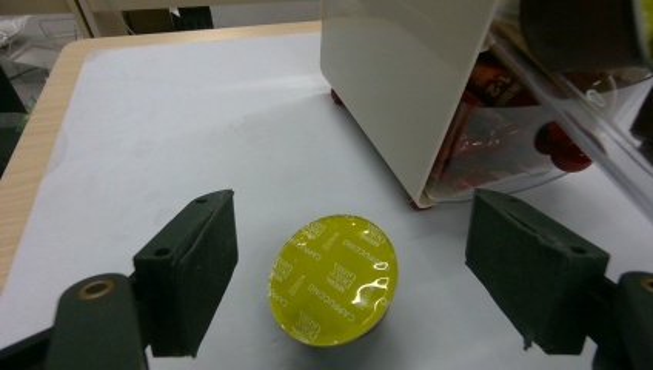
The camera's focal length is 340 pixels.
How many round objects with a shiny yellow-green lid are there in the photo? There is one round object with a shiny yellow-green lid.
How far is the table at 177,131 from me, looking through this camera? 0.243 m
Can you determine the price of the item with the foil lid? The price of the item cannot be determined from this photo.
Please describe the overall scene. A capsule-like item with a yellow-green lid printed with the word "cappuccino" rests on a white surface with a light wooden edge, between the two dark jaws of a gripper. To the upper right stands a white panelled object beside a clear container holding red packages. A cluttered area is partly visible in the background.
